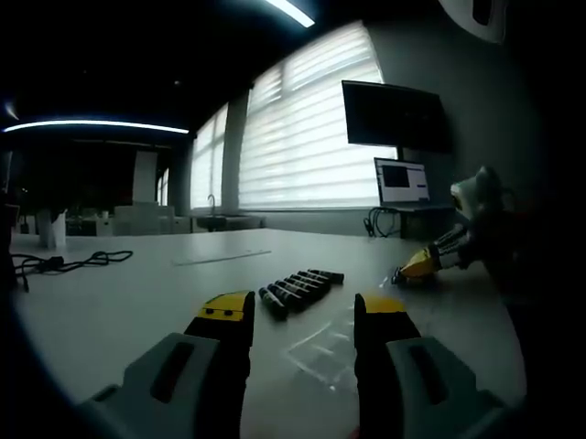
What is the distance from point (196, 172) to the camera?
348.4 cm

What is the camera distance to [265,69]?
2122 millimetres

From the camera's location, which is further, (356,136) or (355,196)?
(355,196)

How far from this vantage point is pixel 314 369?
0.414 feet

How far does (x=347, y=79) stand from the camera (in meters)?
1.349

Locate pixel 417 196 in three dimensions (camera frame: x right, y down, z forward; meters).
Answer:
(0.627, -0.118, 0.898)

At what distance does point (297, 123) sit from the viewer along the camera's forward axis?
5.700ft

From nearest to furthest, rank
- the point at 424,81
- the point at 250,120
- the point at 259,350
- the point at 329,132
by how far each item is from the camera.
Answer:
the point at 259,350
the point at 424,81
the point at 329,132
the point at 250,120

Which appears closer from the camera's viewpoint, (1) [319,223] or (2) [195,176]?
(1) [319,223]

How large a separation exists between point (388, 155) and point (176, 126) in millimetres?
4916

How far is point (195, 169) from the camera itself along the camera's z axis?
3.530 meters

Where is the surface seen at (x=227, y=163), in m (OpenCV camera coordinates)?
(-1.039, -0.797, 2.609)

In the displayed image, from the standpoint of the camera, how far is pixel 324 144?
1543mm

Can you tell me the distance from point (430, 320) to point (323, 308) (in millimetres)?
147

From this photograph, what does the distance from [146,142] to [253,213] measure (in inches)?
164.04

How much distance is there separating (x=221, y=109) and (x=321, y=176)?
2623mm

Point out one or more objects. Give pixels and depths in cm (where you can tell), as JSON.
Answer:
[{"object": "white table", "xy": [120, 302]}, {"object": "dark monitor", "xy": [394, 115], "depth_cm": 88.4}, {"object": "clear box", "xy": [321, 352]}, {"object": "laptop", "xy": [403, 182], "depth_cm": 90.2}, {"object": "bright blinds", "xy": [293, 129], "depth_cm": 177.1}, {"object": "black cable", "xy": [60, 263]}]

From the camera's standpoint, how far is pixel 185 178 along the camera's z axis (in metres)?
3.936
